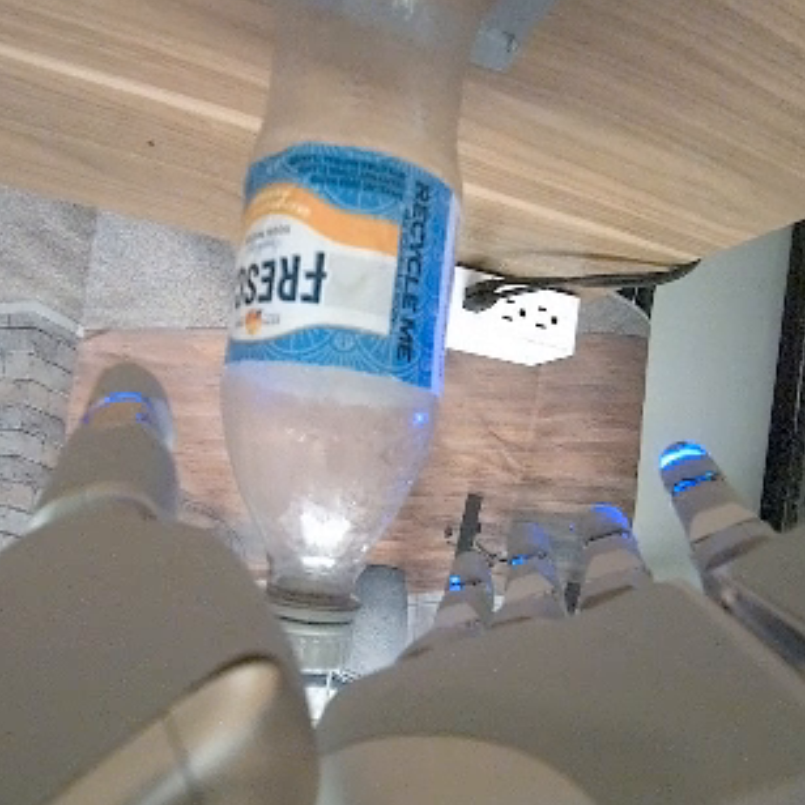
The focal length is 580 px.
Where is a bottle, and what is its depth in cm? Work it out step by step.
Position in the image: (354, 179)
Edge pixels: (236, 299), (443, 330)
Size in the image = √((443 - 236)² + (330 - 299)²) = 209 px
True size ≈ 5.7 cm
Depth = focal length × true size / size in the image = 580 × 5.7 / 209 = 15.8 cm
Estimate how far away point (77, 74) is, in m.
0.28
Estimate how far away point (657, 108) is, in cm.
25.5
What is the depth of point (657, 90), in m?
0.24
